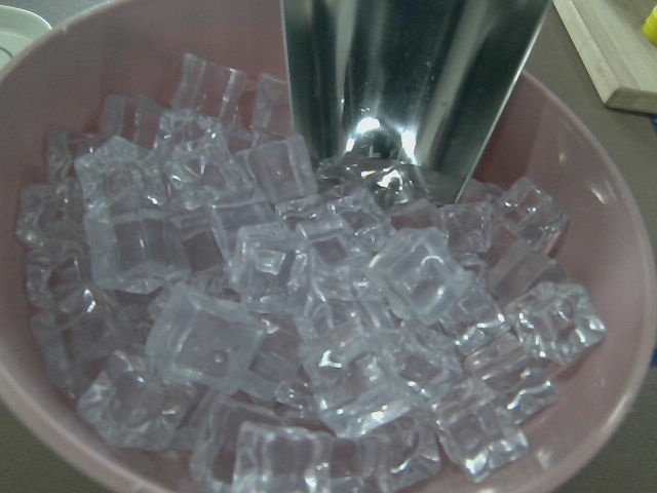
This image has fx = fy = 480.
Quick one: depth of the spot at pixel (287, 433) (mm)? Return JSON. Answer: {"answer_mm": 141}
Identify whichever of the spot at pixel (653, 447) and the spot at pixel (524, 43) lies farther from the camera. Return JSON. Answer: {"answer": "spot at pixel (653, 447)"}
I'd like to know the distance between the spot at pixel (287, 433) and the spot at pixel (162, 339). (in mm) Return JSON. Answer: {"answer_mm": 50}
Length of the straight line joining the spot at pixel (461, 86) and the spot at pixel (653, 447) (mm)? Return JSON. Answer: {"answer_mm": 182}
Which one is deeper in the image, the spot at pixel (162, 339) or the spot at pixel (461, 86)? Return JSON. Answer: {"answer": "spot at pixel (461, 86)"}
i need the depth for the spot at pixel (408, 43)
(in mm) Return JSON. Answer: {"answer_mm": 184}
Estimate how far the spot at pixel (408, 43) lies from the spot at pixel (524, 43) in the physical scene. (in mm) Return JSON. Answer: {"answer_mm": 42}
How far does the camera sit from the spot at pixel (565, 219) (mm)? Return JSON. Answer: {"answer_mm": 180}
